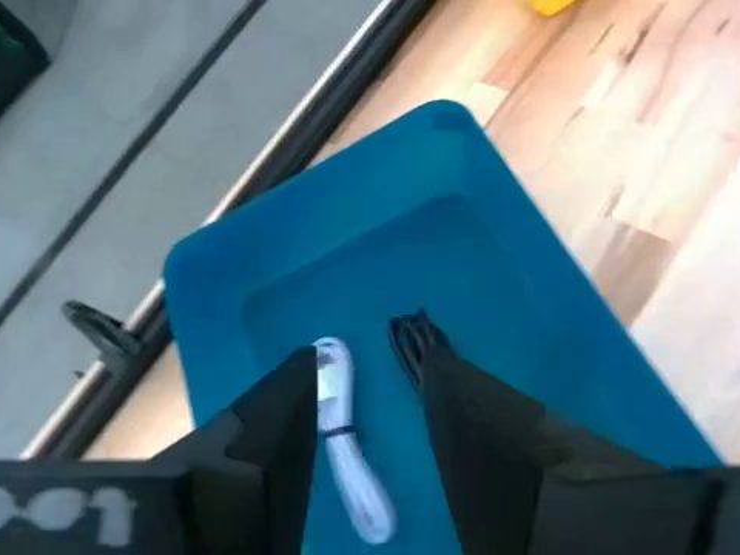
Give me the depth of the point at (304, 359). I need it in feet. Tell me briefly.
The point at (304, 359) sits 0.3 ft from the camera.
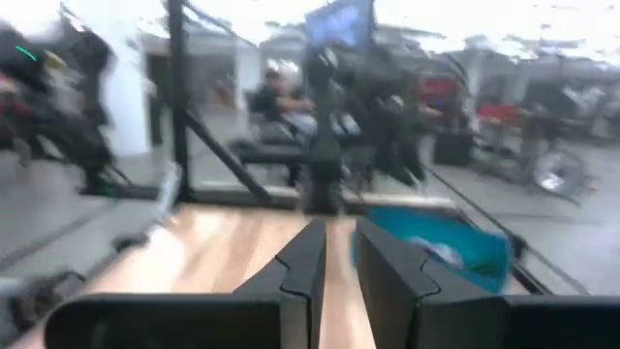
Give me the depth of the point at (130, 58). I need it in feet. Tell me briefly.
The point at (130, 58) sits 11.4 ft from the camera.
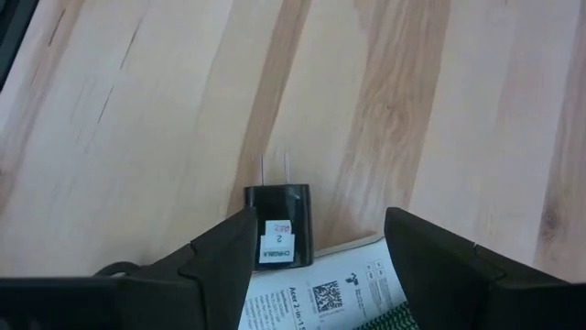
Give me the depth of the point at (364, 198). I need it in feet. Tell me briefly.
The point at (364, 198) sits 0.6 ft from the camera.
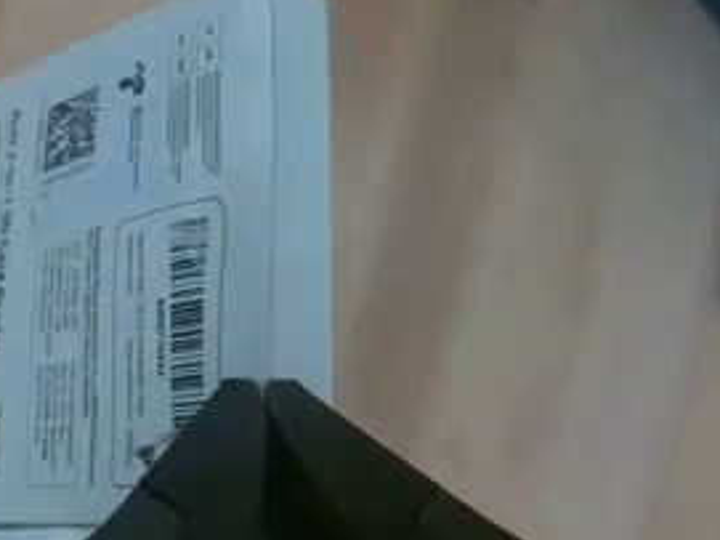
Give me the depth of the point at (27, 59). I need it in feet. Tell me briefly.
The point at (27, 59) sits 0.8 ft from the camera.
